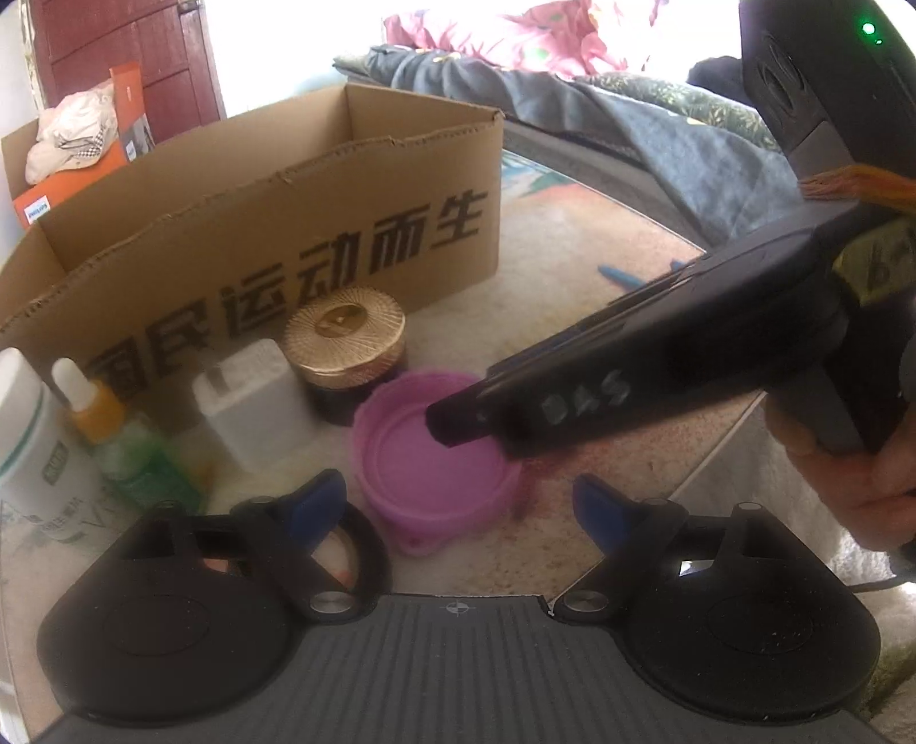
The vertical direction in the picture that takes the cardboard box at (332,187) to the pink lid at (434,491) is down.
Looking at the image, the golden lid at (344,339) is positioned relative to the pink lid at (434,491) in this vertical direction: up.
